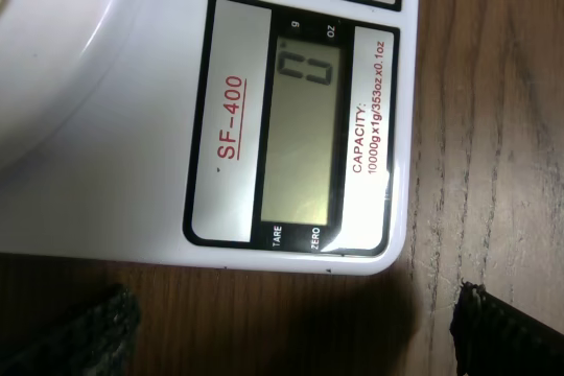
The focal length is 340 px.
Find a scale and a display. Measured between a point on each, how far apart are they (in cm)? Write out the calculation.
Scale: pixel (200, 144), depth ≈ 9.0 cm
Display: pixel (307, 73), depth ≈ 9.7 cm
Gap in the image plane ≈ 3.6 cm
Depth gap = 9.7 − 9.0 = 0.7 cm
Total distance = √(gap in the image plane² + depth gap²) = √(3.6² + 0.7²) = 3.7 cm
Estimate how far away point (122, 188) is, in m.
0.09
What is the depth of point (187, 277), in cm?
10.7
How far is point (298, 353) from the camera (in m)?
0.11
